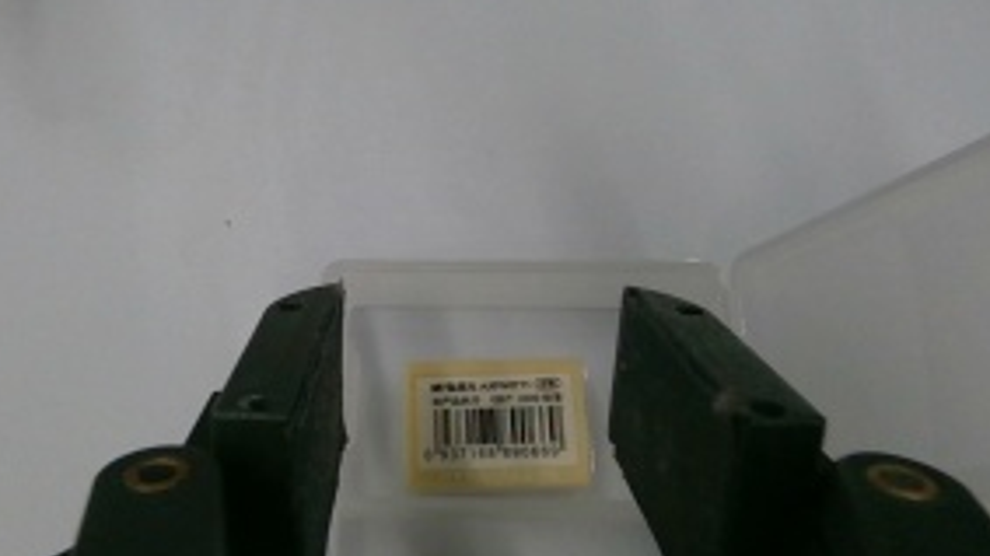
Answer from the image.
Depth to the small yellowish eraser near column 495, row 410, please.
133 millimeters
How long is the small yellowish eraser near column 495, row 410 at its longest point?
31 millimeters
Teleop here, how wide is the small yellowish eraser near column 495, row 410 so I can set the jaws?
22 millimeters
